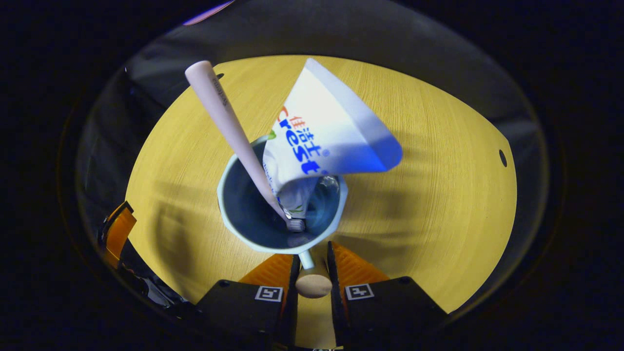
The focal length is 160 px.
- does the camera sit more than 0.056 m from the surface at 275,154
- Yes.
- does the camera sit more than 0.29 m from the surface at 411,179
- No.
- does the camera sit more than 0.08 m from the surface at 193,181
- Yes.
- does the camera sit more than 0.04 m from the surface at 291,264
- Yes.
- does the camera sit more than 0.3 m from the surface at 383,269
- No.
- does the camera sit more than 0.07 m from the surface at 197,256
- Yes.
